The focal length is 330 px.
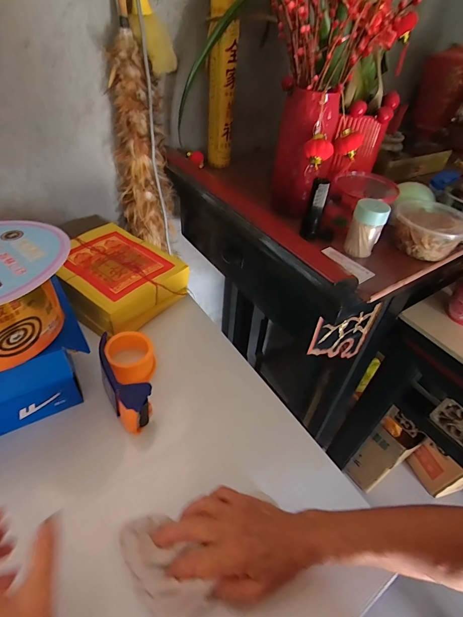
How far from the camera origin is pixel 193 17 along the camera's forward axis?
625 millimetres

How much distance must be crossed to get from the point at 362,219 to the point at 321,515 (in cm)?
39.7

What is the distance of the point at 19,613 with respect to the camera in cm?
23.4

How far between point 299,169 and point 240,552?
51.7 cm

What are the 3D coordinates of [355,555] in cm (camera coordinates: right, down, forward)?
(11.6, 23.1, 31.1)

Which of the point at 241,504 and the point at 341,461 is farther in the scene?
the point at 341,461

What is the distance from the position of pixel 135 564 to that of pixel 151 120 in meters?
0.679

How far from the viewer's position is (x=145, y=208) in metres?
0.729

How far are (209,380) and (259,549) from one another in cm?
25.7

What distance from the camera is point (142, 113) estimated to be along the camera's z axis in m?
0.619

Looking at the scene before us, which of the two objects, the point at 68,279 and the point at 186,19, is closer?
the point at 68,279

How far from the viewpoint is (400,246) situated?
559mm

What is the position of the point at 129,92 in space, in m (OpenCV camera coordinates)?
(-0.183, -0.386, 0.595)

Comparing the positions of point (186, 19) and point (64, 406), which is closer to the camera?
point (64, 406)

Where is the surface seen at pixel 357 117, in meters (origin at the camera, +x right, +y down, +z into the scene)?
(0.211, -0.320, 0.555)

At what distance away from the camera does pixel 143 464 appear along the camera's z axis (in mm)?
459

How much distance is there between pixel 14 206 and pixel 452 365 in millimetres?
910

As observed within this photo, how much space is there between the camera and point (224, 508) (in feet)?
1.159

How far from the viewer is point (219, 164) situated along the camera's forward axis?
2.512 ft

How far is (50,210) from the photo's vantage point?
68.9cm

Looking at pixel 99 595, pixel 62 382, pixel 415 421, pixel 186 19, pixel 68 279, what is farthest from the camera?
pixel 415 421

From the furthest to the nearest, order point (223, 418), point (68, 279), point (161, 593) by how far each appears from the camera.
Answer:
point (68, 279) > point (223, 418) > point (161, 593)

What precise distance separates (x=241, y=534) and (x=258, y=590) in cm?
4.6
